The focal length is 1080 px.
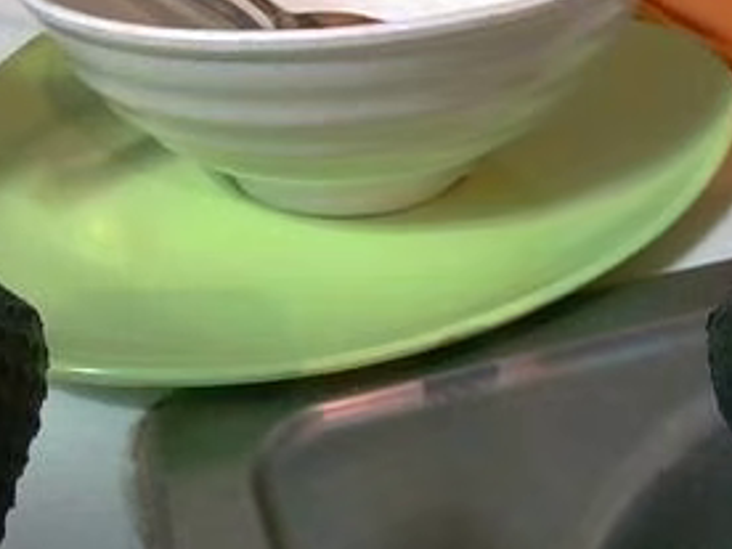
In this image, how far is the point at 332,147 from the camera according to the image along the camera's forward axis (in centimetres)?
22.0

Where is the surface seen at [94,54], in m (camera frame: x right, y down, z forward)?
(-0.054, -0.044, 0.208)

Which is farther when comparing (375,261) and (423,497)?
(375,261)

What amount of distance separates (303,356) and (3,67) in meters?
0.190

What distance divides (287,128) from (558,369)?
0.236 ft

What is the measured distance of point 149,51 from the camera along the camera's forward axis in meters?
0.197

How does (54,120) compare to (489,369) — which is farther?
(54,120)

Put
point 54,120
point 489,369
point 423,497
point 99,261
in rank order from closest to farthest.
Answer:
point 423,497, point 489,369, point 99,261, point 54,120

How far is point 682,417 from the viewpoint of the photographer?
20.7 centimetres

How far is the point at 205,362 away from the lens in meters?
0.202

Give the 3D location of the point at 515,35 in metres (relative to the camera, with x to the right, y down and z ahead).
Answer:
(0.029, -0.046, 0.203)

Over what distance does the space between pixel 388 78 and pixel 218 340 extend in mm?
61

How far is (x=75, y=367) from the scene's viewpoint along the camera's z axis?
0.198m

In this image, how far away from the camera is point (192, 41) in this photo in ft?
0.630

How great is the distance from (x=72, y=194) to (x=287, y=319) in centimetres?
8.9

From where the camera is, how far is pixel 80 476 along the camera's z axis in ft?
0.637

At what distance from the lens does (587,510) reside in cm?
18.9

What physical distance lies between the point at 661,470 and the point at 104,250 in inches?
5.28

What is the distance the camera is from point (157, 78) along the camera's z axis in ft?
0.668

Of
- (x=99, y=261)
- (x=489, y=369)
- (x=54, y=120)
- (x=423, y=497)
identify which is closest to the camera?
(x=423, y=497)

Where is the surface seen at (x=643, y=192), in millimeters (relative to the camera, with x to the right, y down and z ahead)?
(64, -19, 251)

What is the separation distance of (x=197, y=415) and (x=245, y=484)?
0.069ft

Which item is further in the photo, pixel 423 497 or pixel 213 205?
pixel 213 205
